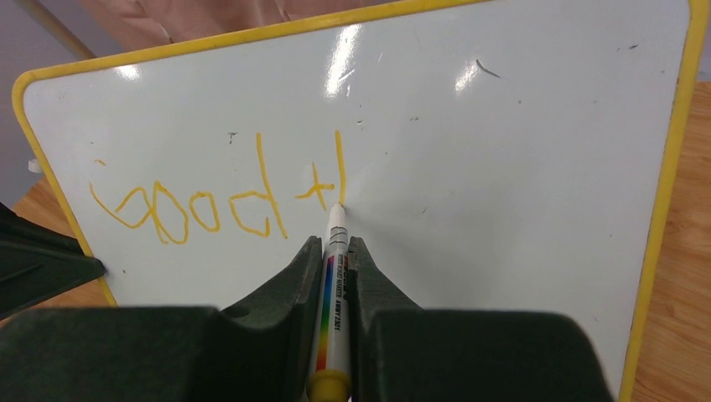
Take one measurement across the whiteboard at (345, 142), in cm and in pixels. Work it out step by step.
Physical size ≈ 33.1 cm
Edge pixels: (26, 87), (654, 196)
Apparent size = √((654 - 26)² + (196 - 87)²) = 637 px
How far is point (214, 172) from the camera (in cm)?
20.5
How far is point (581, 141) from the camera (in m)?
0.159
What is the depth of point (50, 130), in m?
0.213
